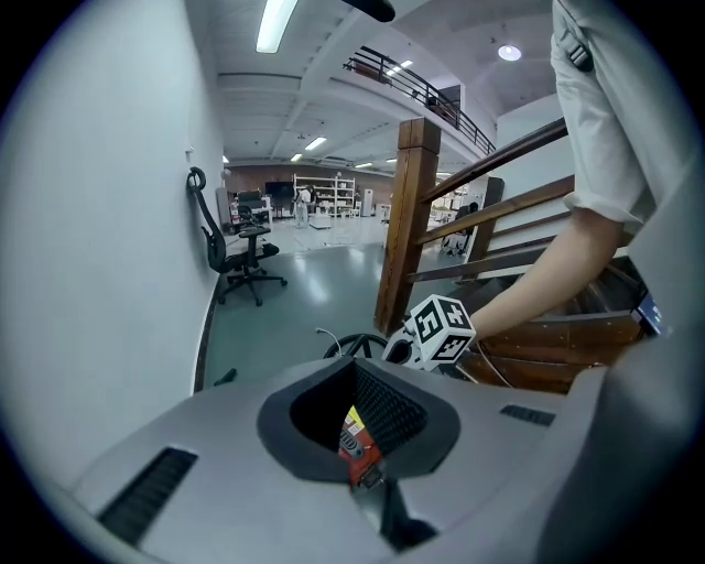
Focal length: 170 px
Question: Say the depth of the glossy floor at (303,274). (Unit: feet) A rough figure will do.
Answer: 6 feet.

